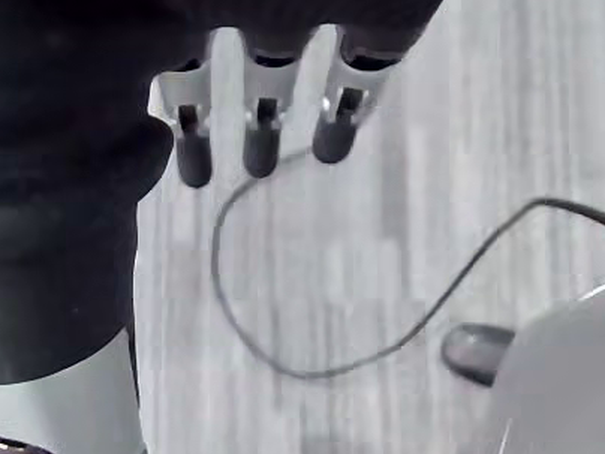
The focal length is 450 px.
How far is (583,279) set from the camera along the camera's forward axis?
54.9 cm

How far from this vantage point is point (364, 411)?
1.928 feet

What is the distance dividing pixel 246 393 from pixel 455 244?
34.0cm

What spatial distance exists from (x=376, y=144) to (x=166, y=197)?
12.59 inches

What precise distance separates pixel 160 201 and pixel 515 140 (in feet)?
1.607

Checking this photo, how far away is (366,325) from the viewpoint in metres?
0.599

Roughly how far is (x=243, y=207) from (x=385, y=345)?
0.271 m

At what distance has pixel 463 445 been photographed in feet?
1.850

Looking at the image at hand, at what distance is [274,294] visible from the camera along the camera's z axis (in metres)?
0.628

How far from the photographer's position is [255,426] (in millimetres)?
611

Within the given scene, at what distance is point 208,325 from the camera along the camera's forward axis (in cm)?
64.3

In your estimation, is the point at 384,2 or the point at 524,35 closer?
the point at 384,2

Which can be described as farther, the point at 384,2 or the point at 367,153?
the point at 367,153

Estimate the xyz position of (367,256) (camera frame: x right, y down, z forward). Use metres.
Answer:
(0.084, 0.040, 0.609)

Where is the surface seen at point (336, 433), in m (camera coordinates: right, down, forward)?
(0.043, 0.270, 0.590)

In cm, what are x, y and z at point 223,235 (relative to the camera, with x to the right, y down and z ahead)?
(-11.6, 1.3, 65.6)

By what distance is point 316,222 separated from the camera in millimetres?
629

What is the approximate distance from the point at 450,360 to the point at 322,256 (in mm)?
201

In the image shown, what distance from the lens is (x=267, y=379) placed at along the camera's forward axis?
61.6 cm
